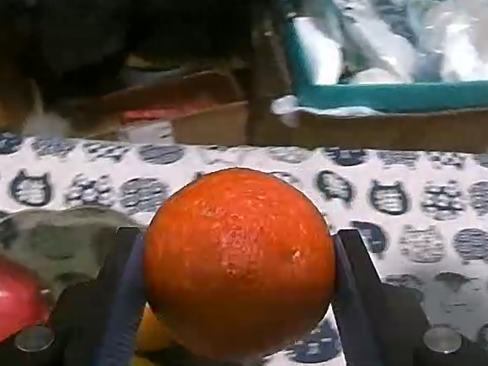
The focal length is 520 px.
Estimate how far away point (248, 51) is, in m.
0.793
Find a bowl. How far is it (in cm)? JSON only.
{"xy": [61, 247], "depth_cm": 38.3}
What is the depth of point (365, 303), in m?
0.085
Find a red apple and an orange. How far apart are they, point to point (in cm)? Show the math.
Red apple: at (1, 297), depth ≈ 29.1 cm
Orange: at (239, 255), depth ≈ 9.8 cm
Gap in the image plane ≈ 17.6 cm
Depth gap = 29.1 − 9.8 = 19.3 cm
Distance = √(gap in the image plane² + depth gap²) = √(17.6² + 19.3²) = 26.1 cm
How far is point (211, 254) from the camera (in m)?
0.098
